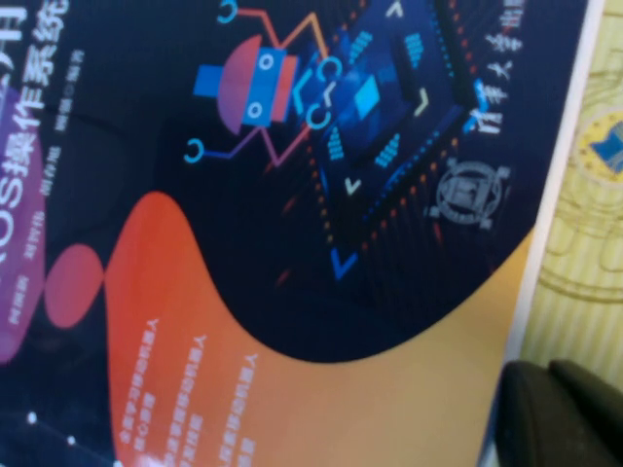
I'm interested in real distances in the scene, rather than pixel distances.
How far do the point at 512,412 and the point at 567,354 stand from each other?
39 mm

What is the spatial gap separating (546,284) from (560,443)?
6.1 cm

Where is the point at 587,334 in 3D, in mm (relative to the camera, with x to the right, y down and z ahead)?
(64, 21, 134)

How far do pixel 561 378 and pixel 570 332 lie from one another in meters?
0.035

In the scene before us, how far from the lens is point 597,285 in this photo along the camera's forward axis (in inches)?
5.27

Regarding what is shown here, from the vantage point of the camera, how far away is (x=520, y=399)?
0.330 feet

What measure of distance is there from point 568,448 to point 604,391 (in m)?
0.021

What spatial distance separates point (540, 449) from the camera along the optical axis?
0.083 metres

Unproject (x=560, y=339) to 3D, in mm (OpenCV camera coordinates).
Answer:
(59, 23, 136)

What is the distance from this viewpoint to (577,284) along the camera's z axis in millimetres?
135

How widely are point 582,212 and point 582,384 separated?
5.0 cm

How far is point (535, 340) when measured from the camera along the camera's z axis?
138 mm

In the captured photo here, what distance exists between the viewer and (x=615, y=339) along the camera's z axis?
0.131 m

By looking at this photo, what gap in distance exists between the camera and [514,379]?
0.108m

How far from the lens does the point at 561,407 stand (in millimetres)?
94

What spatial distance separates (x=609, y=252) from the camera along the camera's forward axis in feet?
0.438

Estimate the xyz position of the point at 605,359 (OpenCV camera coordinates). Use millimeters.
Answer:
(67, 26, 132)

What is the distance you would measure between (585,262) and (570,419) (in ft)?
0.182
